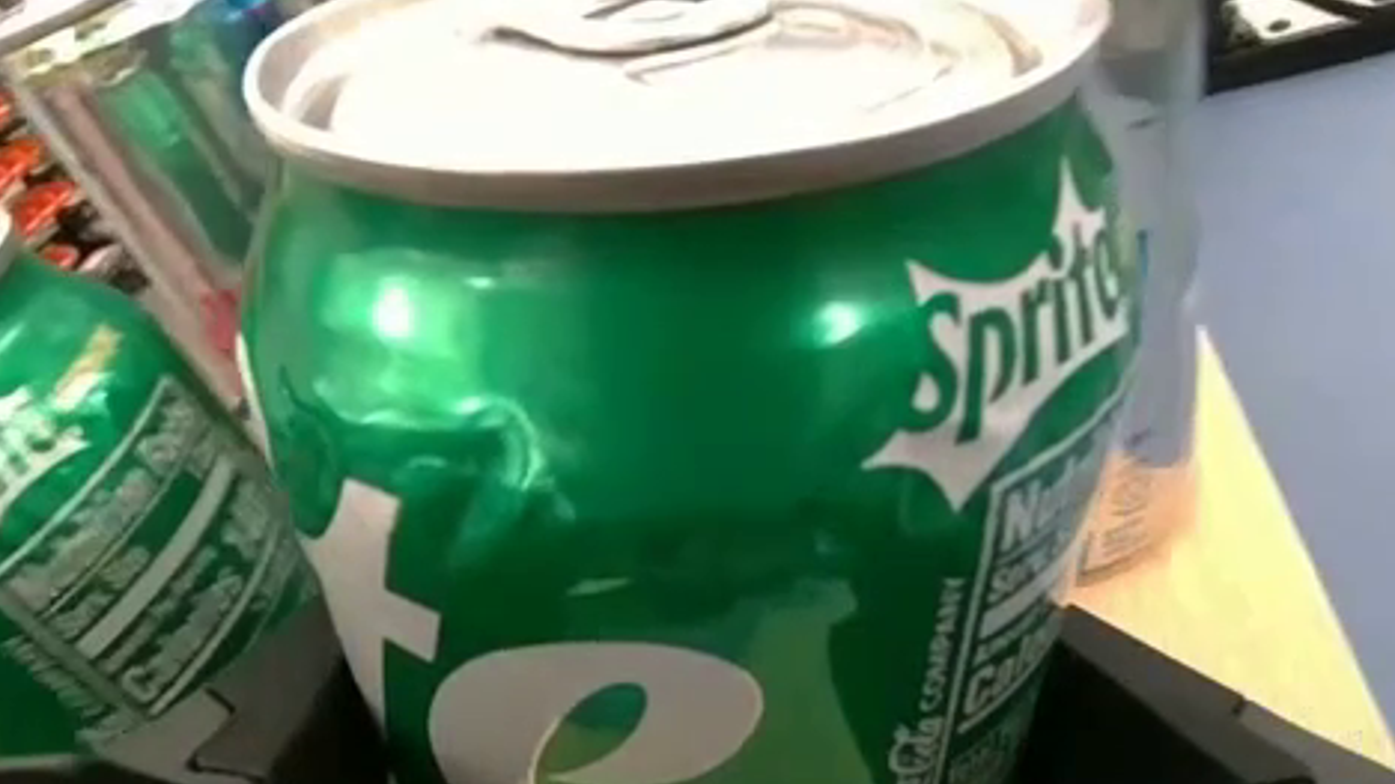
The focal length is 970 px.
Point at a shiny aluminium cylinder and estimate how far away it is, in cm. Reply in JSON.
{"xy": [687, 487], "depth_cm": 5.7}
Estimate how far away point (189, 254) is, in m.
0.166
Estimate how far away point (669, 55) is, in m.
0.066
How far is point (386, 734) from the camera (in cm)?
7.9
